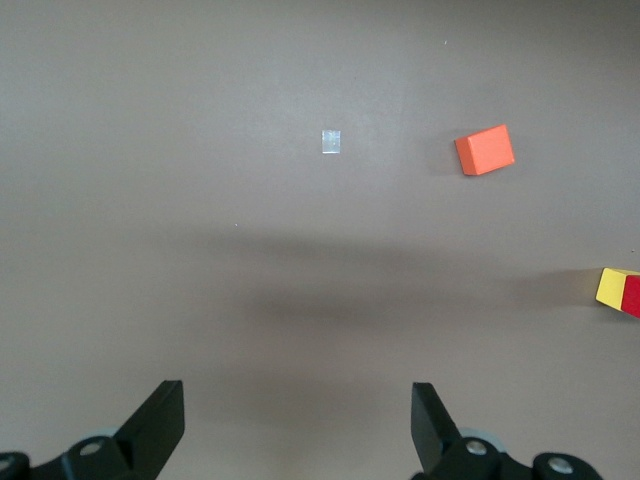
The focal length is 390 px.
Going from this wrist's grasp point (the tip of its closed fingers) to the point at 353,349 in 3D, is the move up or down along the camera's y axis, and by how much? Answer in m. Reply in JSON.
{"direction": "down", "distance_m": 0.094}

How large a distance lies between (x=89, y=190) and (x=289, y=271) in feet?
0.984

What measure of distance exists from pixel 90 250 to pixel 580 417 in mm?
781

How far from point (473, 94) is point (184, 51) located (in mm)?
384

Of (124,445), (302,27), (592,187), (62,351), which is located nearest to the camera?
(124,445)

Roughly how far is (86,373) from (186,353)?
15.9 centimetres

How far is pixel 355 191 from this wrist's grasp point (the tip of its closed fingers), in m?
0.398

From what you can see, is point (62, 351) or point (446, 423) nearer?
point (446, 423)

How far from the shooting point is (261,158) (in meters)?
0.527

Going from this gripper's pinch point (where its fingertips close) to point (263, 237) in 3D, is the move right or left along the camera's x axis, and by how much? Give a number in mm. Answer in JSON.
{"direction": "left", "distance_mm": 74}

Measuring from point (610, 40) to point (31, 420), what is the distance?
3.255 ft

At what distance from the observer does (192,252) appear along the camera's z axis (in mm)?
551

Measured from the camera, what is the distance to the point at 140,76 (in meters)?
0.506

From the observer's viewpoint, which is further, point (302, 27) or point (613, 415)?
point (613, 415)

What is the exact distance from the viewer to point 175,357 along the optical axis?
58.0 centimetres

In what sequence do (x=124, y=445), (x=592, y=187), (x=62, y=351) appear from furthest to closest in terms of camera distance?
(x=62, y=351) → (x=592, y=187) → (x=124, y=445)

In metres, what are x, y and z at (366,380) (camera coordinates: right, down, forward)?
(0.066, 0.206, 0.586)

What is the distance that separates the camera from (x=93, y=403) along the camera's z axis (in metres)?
0.595

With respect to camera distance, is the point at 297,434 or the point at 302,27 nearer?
the point at 302,27

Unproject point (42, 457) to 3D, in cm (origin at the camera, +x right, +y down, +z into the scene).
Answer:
(-44.6, 33.9, 61.3)

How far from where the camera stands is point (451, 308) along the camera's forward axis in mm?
566

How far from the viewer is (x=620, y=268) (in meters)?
0.555

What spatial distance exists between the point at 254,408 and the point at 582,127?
61.9 centimetres

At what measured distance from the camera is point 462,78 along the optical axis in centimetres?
50.7

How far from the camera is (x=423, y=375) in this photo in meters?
0.584

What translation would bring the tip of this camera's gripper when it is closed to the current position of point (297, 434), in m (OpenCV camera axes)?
(-0.030, 0.236, 0.440)

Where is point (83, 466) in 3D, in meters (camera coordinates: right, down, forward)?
(-0.061, 0.056, 0.097)
